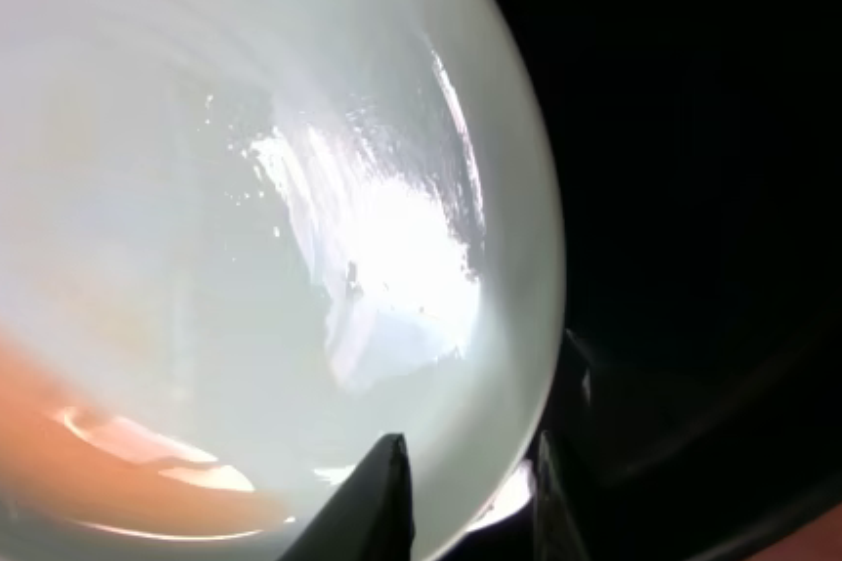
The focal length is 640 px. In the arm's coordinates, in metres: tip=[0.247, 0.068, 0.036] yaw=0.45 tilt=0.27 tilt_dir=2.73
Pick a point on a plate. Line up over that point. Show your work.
Plate: at (139, 200)
Where the gripper would land: (500, 376)
Offset right in the picture ≈ -0.078 m
Offset up in the picture ≈ 0.037 m
Picture right, in the arm's axes = (cos(yaw), sin(yaw)) = (cos(0.45), sin(0.45)) = (0.900, 0.435)
Picture up, in the arm's axes = (-sin(yaw), cos(yaw)) = (-0.435, 0.900)
Move = offset right * picture right + offset up * picture up = -0.078 * (0.900, 0.435) + 0.037 * (-0.435, 0.900) = (-0.086, -0.001) m
Target = tip + move = (0.247, 0.068) + (-0.086, -0.001) = (0.161, 0.067) m
Length of the move = sqrt((-0.086)^2 + (-0.001)^2) = 0.086 m
Lined up to begin with (within 0.02 m)? 0.086 >= 0.02, so no
